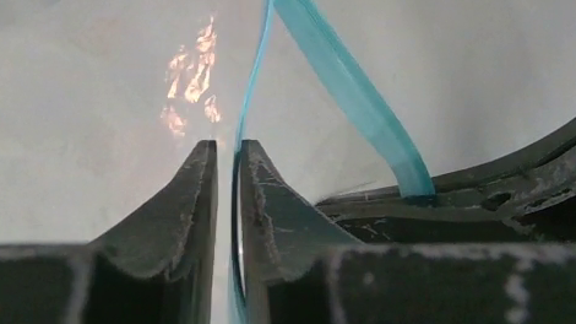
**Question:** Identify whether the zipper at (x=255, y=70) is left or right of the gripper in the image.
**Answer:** Right

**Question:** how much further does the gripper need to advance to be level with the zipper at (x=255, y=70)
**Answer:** 19.3 centimeters

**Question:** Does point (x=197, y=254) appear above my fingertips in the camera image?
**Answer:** No

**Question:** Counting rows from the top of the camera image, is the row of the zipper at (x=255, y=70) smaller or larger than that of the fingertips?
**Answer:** Smaller

